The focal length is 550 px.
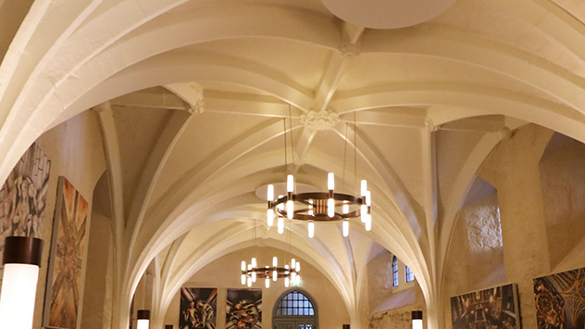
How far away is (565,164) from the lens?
324 inches

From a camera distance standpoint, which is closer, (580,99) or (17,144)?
(17,144)

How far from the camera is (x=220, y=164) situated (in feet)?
31.8

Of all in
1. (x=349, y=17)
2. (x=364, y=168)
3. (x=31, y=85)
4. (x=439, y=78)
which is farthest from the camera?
(x=364, y=168)

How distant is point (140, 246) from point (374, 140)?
4.50 meters

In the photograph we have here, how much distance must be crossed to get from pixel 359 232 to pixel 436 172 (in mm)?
5658

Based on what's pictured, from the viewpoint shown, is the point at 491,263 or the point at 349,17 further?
the point at 491,263

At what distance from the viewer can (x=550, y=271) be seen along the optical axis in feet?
26.3

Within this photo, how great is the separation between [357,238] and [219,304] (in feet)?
18.8

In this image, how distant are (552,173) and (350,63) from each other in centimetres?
373

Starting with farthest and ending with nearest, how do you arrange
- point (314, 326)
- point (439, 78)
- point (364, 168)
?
point (314, 326) → point (364, 168) → point (439, 78)

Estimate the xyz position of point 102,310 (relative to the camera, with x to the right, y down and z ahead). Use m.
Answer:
(-3.01, 2.35, 8.98)

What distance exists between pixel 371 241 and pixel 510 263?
750 centimetres

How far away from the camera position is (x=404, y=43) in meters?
6.14

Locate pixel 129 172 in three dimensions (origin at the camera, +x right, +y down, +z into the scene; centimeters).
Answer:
(-261, 15, 915)

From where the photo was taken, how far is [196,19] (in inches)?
215

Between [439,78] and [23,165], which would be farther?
[439,78]

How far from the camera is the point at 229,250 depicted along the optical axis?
19509 millimetres

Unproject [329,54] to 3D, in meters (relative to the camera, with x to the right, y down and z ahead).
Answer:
(0.49, -1.39, 7.12)

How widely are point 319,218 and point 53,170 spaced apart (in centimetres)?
392

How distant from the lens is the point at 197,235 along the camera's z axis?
57.2 feet

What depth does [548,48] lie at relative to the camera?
18.5 ft

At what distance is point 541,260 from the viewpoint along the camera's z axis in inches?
324
